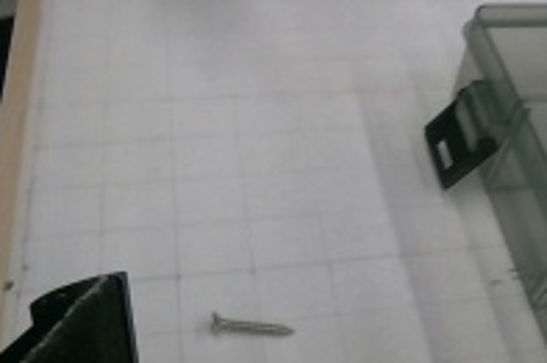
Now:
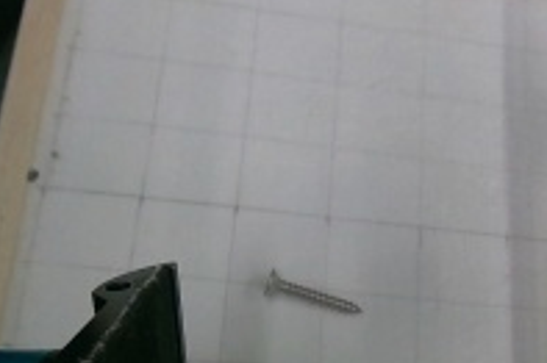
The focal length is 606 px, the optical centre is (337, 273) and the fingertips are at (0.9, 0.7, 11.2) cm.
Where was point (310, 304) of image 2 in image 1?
[251, 335]
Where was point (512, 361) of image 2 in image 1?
[428, 346]
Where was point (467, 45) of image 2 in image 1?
[337, 131]
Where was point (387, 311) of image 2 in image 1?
[315, 328]
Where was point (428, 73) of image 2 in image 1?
[312, 155]
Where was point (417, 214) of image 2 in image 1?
[324, 253]
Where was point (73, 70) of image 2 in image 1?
[33, 206]
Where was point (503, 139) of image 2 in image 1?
[380, 188]
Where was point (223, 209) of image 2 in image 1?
[167, 279]
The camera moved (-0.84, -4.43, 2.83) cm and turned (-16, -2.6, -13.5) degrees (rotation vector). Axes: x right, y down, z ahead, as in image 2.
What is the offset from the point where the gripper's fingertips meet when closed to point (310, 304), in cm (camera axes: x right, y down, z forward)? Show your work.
Match in image 1: (251, 335)
Lens distortion: small
Corrected for the turn = (251, 335) rotated by (16, 2.6, 13.5) degrees = (286, 147)
Parallax in y = 147 - 304 = -157 px
Pixels from centre = 147 - 273 = -126 px
Depth = (focal length * move down - pixels from centre * move ahead) / parallax = (606 * (-4.43) - (-126) * 2.83) / (-157) = (-2684.58 - (-356.58)) / (-157) = -2328 / (-157) = 14.8 cm
Right of the camera = (x - centre x) * depth / focal length = (310 - 337) * 14.8 / 606 = -0.7 cm
Down from the camera = (y - centre y) * depth / focal length = (304 - 273) * 14.8 / 606 = 0.8 cm
Offset = (right, down, depth) - fingertips = (-0.7, 0.8, 14.8) - (0.9, 0.7, 11.2) = (-1.6, 0.1, 3.6) cm
If I closed now, would that point be between the fingertips? no
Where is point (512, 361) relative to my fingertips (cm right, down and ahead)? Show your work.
Match in image 1: (428, 346)
Lens distortion: small
Corrected for the turn = (428, 346) rotated by (16, 2.6, 13.5) degrees = (457, 200)
Parallax in y = 200 - 361 = -161 px
Pixels from centre = 200 - 273 = -73 px
Depth = (focal length * move down - pixels from centre * move ahead) / parallax = (606 * (-4.43) - (-73) * 2.83) / (-161) = (-2684.58 - (-206.59)) / (-161) = -2477.99 / (-161) = 15.4 cm
Right of the camera = (x - centre x) * depth / focal length = (512 - 337) * 15.4 / 606 = 4.4 cm
Down from the camera = (y - centre y) * depth / focal length = (361 - 273) * 15.4 / 606 = 2.2 cm
Offset = (right, down, depth) - fingertips = (4.4, 2.2, 15.4) - (0.9, 0.7, 11.2) = (3.5, 1.5, 4.2) cm
If I closed now, would that point be between the fingertips? no
